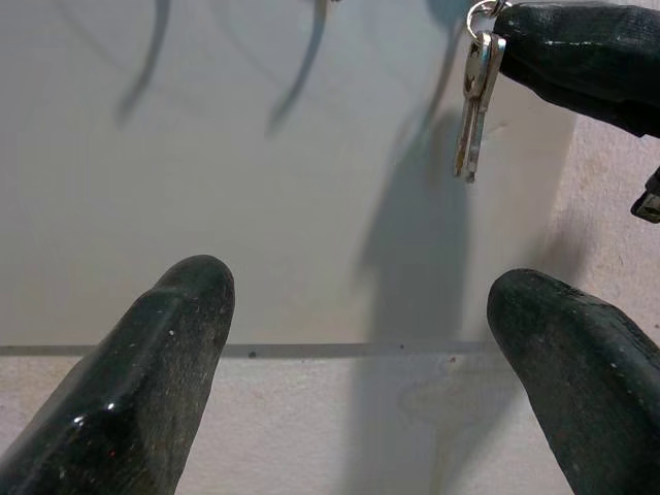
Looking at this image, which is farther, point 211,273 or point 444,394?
point 444,394

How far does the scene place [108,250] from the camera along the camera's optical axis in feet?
0.659

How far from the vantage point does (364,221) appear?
0.212 metres

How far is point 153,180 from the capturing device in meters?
0.192

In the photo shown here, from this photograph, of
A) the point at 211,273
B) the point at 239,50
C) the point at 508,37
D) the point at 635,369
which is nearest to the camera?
the point at 635,369

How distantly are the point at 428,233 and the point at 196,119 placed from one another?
12.5 centimetres

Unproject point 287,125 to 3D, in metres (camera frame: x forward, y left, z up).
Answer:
(0.191, 0.022, 0.057)

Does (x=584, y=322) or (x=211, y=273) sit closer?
(x=584, y=322)

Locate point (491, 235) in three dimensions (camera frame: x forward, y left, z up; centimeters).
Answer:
(22.6, -8.4, 0.8)

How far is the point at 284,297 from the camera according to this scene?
22.4 centimetres

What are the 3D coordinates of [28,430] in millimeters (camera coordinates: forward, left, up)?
(54, 40, -23)

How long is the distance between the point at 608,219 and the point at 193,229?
226mm

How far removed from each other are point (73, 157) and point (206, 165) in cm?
5.7

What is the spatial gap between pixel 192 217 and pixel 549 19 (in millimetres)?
160

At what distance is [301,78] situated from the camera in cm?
18.5

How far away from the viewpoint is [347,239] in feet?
0.704

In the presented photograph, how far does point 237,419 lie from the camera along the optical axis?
25.4cm

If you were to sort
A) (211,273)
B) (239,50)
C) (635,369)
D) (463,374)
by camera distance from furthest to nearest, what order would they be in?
(463,374) → (239,50) → (211,273) → (635,369)

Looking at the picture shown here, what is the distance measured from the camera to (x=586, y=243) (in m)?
0.240

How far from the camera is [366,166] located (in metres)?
0.202

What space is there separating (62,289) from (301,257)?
119 millimetres

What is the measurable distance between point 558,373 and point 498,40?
91 mm

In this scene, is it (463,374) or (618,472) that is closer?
(618,472)
